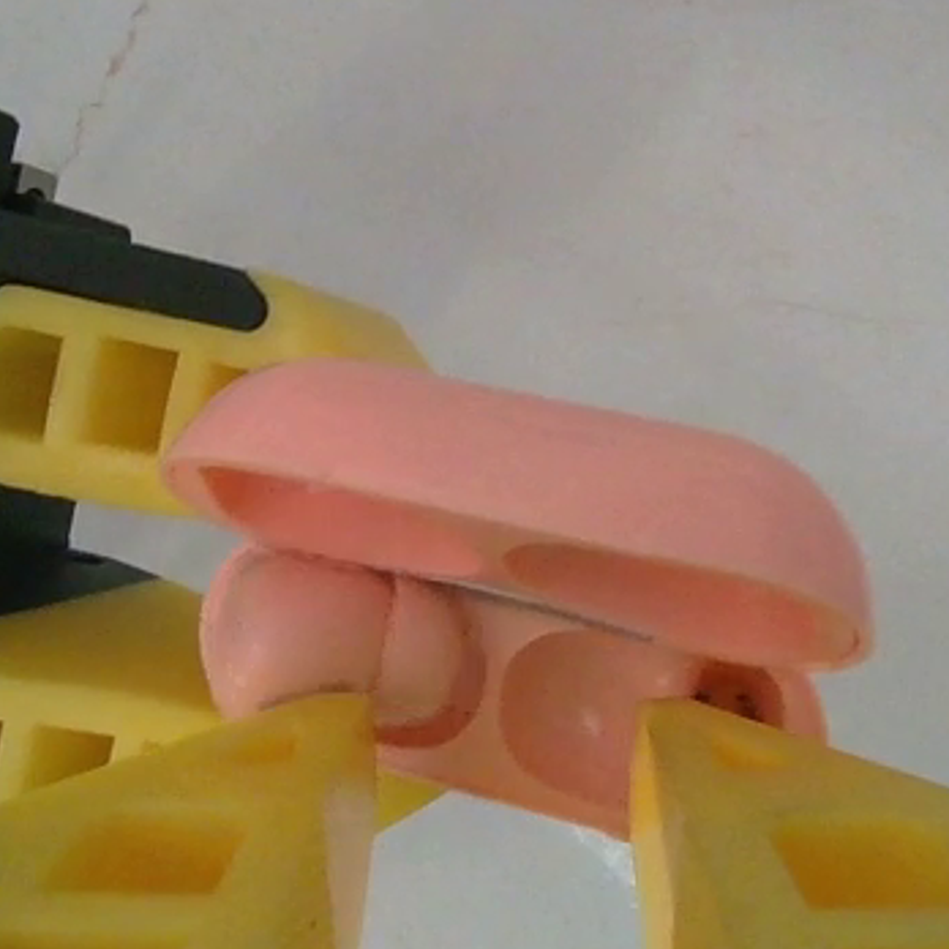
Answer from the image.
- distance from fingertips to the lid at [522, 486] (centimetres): 3.0
